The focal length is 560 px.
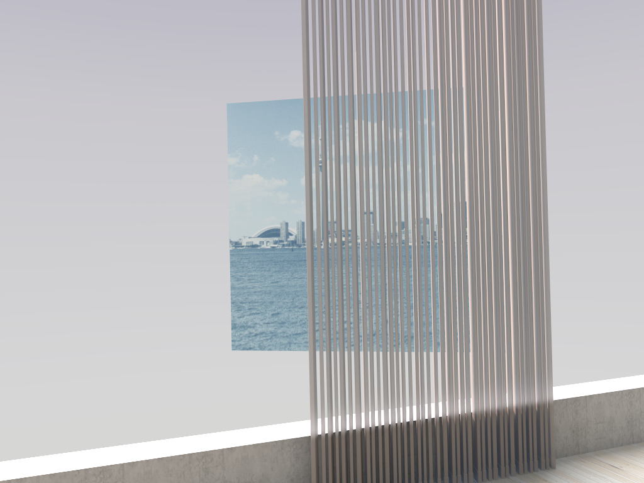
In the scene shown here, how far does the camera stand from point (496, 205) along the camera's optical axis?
2309 mm

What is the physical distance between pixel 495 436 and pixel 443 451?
235 mm

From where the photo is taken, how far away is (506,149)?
2398 mm

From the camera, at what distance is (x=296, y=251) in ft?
107

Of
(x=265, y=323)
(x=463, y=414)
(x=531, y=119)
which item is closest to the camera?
(x=463, y=414)

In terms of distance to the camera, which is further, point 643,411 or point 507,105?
point 643,411

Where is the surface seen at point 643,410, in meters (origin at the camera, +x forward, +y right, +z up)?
(2.68, 1.55, -0.81)

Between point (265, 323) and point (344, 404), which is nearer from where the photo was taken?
point (344, 404)

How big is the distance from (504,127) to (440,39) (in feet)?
1.48

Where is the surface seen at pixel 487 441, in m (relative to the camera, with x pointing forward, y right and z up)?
(2.28, 0.68, -0.82)

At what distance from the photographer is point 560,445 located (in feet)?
8.20

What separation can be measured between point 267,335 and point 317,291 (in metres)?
3.96

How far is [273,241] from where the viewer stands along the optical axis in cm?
3272

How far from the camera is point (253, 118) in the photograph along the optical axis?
33.0 meters

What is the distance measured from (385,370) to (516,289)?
675mm

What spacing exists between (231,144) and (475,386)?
32146 millimetres

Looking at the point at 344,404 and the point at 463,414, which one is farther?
the point at 463,414

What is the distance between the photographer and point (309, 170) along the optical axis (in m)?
2.03

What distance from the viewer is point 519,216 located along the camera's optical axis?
2350mm

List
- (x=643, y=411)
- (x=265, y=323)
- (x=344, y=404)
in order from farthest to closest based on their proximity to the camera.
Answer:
(x=265, y=323) > (x=643, y=411) > (x=344, y=404)

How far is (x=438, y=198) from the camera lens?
222 cm

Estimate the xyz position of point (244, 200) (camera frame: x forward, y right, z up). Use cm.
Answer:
(3303, -460, 240)

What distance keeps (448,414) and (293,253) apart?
30.3 metres
